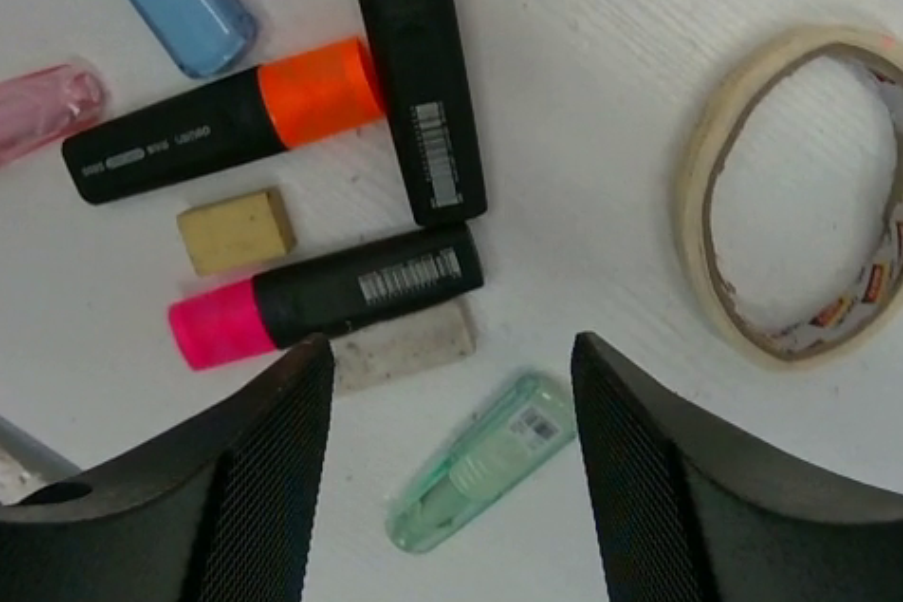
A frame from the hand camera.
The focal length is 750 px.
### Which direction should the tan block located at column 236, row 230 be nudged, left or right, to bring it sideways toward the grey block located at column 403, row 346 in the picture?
right

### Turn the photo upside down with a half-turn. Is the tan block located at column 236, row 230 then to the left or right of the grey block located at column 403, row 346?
right

